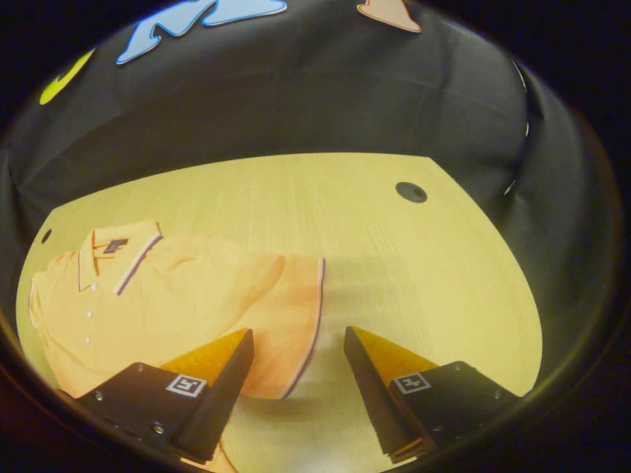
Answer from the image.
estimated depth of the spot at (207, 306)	16.0 centimetres
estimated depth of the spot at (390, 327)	16.4 centimetres
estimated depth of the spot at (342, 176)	32.5 centimetres
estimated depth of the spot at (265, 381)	12.3 centimetres
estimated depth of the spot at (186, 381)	5.6 centimetres
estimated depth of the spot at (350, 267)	20.8 centimetres
